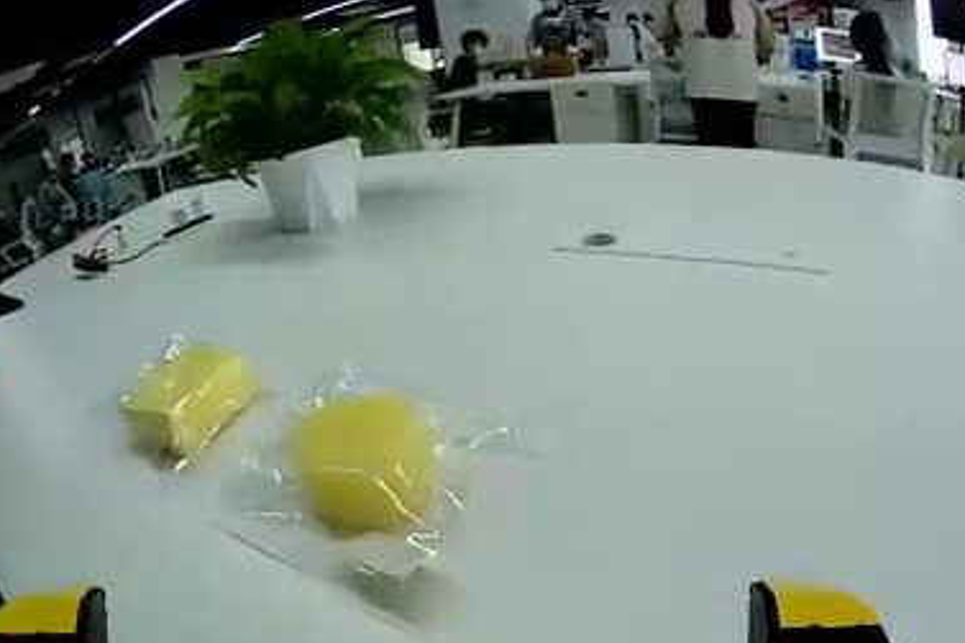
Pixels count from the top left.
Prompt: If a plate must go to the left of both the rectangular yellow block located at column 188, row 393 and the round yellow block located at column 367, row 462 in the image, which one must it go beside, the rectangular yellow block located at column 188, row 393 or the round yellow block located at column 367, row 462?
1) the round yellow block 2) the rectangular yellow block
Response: 2

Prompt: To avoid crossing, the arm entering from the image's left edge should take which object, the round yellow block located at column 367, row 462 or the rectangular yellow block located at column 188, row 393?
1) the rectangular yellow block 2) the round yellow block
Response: 1

